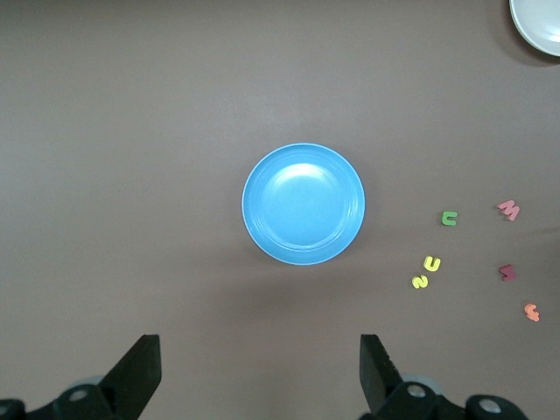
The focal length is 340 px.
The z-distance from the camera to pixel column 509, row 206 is 0.565 m.
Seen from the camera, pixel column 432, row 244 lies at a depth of 0.578 m.
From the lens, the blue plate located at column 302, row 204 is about 0.564 m away.
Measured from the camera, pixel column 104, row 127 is 0.558 m away.
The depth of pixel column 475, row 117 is 0.553 m.
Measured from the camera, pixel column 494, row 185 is 0.566 m away.
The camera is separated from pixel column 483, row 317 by 0.593 m.
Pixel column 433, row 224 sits 0.574 m from the camera.
